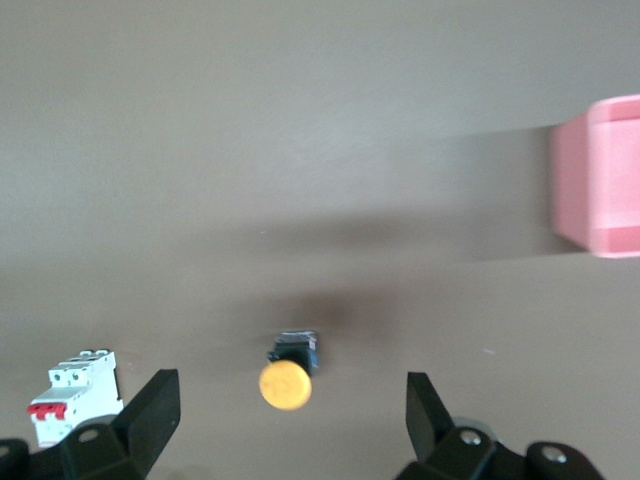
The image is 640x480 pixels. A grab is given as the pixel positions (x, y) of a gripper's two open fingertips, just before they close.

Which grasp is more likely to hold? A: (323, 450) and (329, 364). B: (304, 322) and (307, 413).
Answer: B

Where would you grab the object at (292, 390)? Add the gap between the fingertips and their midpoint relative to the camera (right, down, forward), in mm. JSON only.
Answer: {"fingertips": [[255, 356], [325, 380]], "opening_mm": 60, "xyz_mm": [-27, 105, 320]}

